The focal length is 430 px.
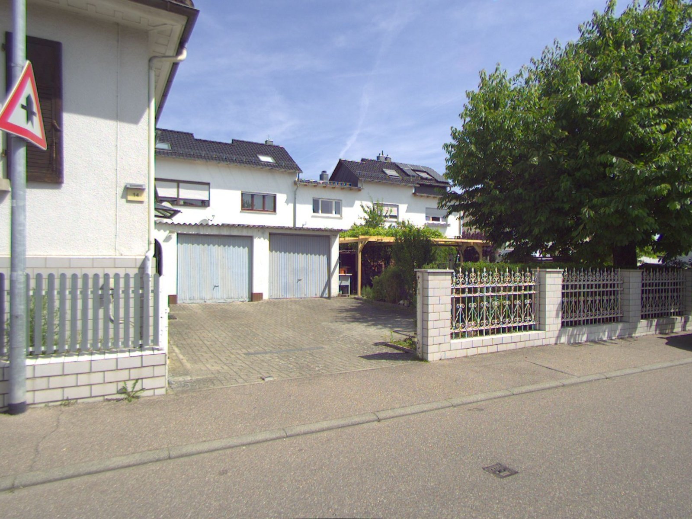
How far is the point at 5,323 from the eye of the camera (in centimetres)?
478

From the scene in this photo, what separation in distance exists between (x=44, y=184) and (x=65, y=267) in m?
0.99

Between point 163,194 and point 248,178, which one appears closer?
point 163,194

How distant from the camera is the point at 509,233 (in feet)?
43.3

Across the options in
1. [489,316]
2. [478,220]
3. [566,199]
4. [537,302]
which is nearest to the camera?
[537,302]

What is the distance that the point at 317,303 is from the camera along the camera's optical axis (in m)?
13.8

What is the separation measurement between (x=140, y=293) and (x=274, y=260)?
10.5 meters

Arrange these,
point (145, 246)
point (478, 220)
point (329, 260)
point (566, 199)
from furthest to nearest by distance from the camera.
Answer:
point (329, 260) → point (478, 220) → point (566, 199) → point (145, 246)

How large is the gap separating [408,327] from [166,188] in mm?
21360

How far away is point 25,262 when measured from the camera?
498cm

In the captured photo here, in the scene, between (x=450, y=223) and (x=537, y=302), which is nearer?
(x=537, y=302)

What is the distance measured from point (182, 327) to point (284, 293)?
632cm

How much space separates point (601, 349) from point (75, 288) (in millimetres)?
8513

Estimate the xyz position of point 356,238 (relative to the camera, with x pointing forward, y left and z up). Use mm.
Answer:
(15615, -389, 752)

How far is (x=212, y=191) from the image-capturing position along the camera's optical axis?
2725 centimetres

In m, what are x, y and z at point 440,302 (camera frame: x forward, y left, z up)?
(6.86, -1.51, -0.67)

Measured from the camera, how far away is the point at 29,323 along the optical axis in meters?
4.49

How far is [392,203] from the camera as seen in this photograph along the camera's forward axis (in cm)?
3434

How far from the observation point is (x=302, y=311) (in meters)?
12.1

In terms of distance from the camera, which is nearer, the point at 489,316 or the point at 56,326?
the point at 56,326

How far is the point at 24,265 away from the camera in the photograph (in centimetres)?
483

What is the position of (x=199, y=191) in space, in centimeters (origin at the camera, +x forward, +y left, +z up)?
(2691, 929, 413)

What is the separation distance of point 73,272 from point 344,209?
27.3 m
